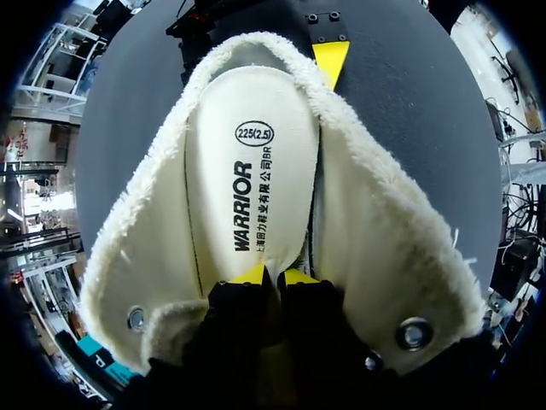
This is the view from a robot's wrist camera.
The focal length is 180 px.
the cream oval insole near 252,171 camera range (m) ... 0.084
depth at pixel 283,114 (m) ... 0.076
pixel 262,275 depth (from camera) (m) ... 0.086
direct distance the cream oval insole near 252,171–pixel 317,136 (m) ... 0.035
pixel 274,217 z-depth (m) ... 0.091
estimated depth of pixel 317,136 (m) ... 0.077
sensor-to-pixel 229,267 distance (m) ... 0.098
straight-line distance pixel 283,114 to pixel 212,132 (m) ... 0.035
